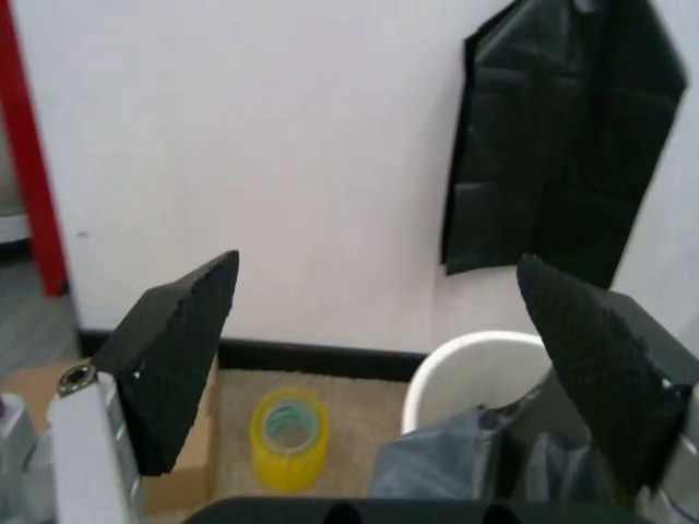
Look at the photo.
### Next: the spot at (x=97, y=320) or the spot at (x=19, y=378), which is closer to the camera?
spot at (x=19, y=378)

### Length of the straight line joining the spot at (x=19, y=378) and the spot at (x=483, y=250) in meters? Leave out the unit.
0.727

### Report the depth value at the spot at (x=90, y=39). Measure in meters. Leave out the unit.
0.472

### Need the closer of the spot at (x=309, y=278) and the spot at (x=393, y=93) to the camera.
spot at (x=393, y=93)

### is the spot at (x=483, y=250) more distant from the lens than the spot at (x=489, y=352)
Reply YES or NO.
YES.

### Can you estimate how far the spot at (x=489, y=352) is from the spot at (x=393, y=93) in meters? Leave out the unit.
0.312

